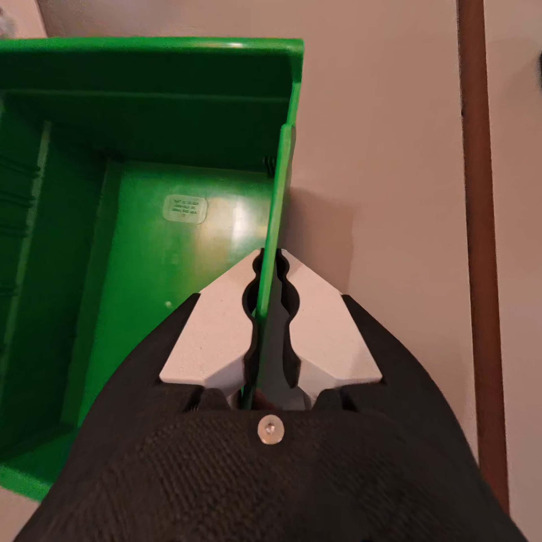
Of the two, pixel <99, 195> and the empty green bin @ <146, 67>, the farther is pixel <99, 195>.
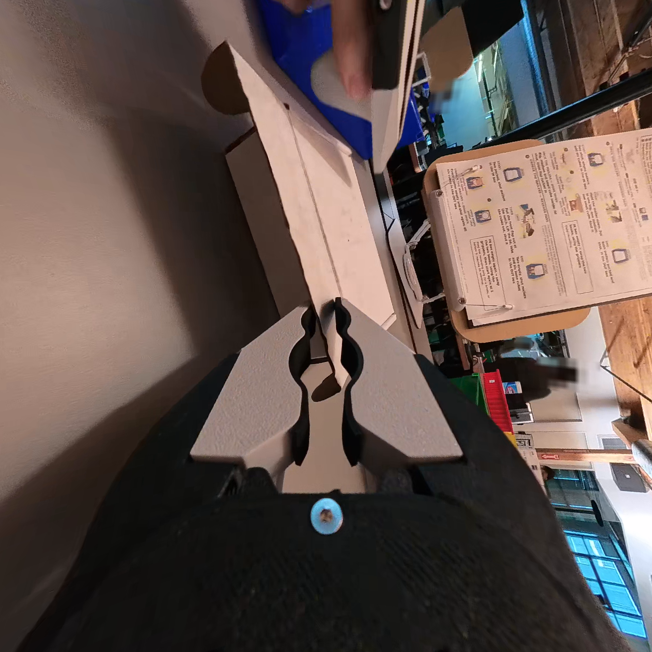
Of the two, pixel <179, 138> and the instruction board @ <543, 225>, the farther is the instruction board @ <543, 225>.
